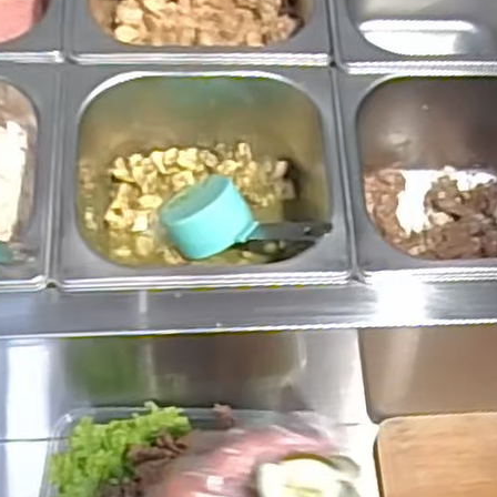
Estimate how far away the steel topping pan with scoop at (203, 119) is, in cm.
52.0
